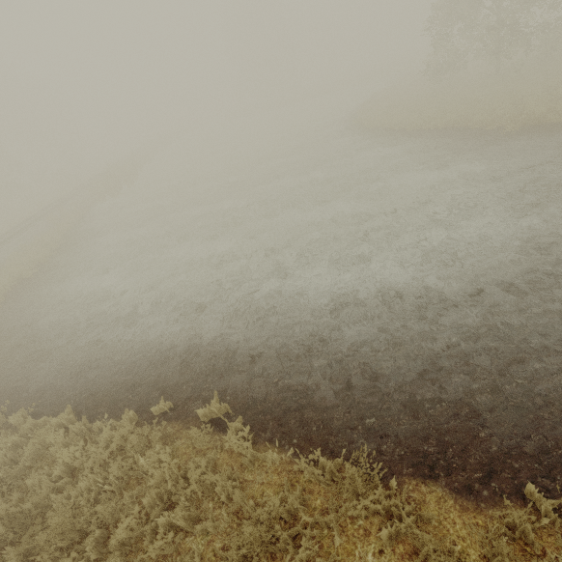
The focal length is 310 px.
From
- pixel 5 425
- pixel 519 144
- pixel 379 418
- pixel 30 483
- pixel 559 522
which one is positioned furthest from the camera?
pixel 519 144

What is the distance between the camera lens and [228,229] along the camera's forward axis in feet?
45.9

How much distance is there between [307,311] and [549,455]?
16.5 feet

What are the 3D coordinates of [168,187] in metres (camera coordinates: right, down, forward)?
(-8.92, -7.44, 24.90)

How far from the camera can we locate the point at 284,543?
13.0ft

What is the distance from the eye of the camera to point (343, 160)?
17336 millimetres

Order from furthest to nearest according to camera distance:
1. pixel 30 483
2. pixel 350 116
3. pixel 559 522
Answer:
pixel 350 116 → pixel 30 483 → pixel 559 522

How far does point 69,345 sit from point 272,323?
22.1ft

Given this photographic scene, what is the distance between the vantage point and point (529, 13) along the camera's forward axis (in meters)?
18.2

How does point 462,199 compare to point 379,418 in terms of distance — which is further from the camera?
point 462,199

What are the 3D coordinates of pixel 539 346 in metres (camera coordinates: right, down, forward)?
(4.49, 1.13, 5.23)

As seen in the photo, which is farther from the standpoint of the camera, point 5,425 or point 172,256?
point 172,256

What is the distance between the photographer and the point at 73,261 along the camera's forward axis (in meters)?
16.4

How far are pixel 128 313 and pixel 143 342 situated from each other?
209 cm

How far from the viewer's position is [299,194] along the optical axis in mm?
15000

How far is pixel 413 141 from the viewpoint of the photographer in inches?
644

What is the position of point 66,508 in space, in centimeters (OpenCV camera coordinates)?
(-346, 367, 509)

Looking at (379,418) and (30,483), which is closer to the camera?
(379,418)

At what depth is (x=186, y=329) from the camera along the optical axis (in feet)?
28.4

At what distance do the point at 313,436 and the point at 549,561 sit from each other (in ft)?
9.94

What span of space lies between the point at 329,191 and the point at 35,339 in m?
12.7
